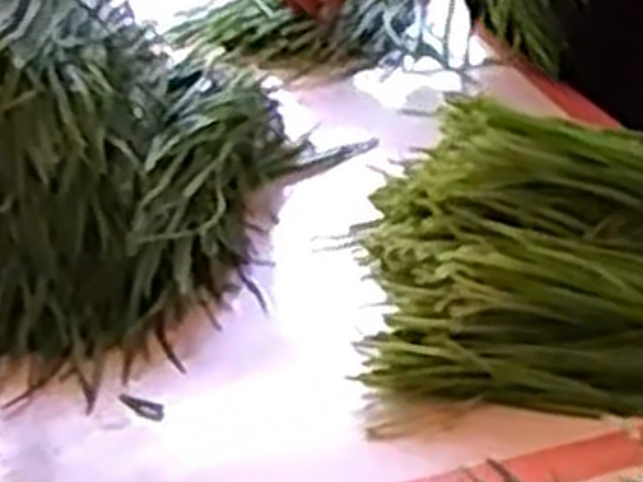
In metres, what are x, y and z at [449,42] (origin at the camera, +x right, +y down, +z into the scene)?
(0.116, -0.181, 1.233)

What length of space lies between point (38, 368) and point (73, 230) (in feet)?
0.299

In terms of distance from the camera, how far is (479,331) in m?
0.766

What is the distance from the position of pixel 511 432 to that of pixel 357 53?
0.591 m

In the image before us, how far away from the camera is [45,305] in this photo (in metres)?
0.834

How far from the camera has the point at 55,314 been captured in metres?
0.832

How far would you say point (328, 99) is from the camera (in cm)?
118.9

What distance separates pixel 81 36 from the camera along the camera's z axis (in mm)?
958

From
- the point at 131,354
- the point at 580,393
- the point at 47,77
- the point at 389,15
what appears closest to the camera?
the point at 580,393

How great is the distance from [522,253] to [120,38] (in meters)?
0.370

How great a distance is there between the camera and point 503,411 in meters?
0.740

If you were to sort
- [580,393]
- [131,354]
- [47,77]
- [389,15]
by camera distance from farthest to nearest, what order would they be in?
[389,15] > [47,77] > [131,354] > [580,393]

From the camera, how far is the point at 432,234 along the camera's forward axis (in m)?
0.834

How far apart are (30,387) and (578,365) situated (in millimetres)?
314

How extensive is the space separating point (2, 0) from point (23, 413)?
32.6cm

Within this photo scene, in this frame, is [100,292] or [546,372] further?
[100,292]

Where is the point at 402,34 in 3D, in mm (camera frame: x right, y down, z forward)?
(77, -194, 1281)

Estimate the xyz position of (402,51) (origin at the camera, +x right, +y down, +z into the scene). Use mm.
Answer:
(75, -174, 1246)

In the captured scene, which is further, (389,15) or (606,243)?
(389,15)

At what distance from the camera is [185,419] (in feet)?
2.506

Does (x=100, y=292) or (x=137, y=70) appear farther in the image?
(x=137, y=70)

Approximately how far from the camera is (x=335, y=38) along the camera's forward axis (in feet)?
4.102

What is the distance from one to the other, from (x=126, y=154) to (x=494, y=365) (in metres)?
0.297
